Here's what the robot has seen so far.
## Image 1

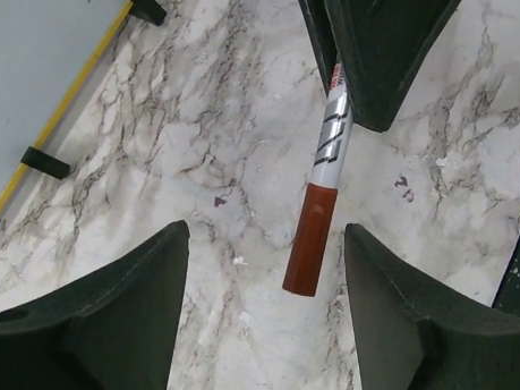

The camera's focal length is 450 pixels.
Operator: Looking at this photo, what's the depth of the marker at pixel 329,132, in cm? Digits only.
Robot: 14.7
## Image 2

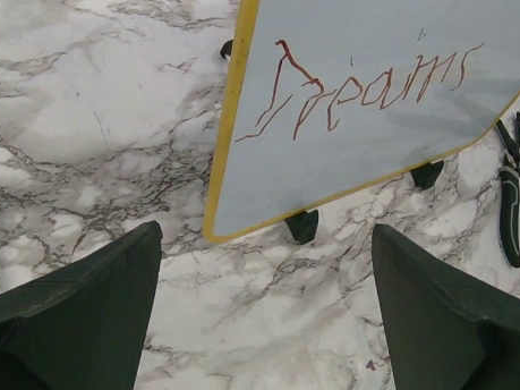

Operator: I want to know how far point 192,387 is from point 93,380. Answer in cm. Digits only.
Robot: 22.3
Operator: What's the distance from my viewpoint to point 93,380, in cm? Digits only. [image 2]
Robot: 10.1
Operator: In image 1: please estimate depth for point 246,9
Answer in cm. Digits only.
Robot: 35.3
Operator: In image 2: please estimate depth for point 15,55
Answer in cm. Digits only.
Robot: 30.6
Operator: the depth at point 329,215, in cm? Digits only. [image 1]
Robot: 15.0
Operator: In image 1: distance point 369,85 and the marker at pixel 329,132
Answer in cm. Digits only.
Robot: 2.0
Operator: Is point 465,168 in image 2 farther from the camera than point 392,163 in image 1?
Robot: yes
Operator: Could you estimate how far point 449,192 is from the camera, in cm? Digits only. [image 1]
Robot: 32.0
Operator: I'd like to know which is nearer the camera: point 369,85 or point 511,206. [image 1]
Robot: point 369,85
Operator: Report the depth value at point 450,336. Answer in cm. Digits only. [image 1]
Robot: 5.8
